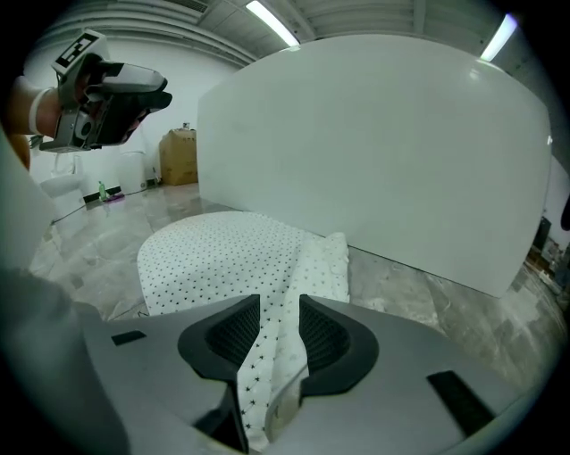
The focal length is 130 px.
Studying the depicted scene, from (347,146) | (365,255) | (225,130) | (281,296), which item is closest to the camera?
(281,296)

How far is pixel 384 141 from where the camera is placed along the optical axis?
209mm

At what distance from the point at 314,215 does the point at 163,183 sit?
2.066 meters

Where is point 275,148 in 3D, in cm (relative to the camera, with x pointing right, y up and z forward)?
(-2.6, 22.0, 34.6)

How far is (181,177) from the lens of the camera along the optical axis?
129.5cm

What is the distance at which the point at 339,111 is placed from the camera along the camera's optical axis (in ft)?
0.764

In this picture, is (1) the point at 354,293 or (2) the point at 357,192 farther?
(2) the point at 357,192

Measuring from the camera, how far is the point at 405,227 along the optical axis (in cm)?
23.6

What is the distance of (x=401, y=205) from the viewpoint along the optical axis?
0.752 ft

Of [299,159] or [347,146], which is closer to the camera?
[347,146]

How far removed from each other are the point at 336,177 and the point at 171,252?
404 mm

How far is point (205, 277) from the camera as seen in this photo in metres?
0.199

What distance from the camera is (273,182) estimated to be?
0.387 m

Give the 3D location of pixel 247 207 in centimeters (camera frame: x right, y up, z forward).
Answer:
(-13.7, 7.5, 48.9)

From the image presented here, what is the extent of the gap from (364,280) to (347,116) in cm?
33.8

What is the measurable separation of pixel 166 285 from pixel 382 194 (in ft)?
1.436

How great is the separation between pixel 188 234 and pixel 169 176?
1587 mm

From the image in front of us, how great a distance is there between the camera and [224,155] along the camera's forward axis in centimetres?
47.4

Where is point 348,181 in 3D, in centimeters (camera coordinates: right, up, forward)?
(14.1, 10.2, 27.6)

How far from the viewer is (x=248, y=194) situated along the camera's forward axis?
46.3cm

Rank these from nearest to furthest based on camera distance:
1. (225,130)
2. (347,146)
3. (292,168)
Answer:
(347,146) → (292,168) → (225,130)

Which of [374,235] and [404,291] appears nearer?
[404,291]

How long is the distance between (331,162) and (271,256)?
0.246m
